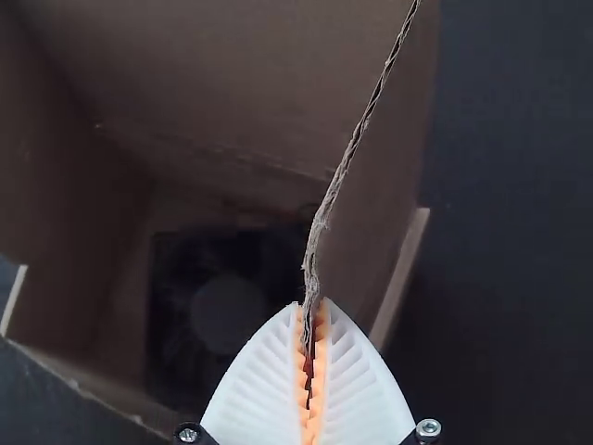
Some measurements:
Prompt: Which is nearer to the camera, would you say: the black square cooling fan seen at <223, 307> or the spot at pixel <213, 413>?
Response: Going with the spot at pixel <213, 413>.

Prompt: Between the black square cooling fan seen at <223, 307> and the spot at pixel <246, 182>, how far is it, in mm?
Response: I'd say 74 mm.

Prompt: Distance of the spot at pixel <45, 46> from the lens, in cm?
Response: 20.1 cm or so.

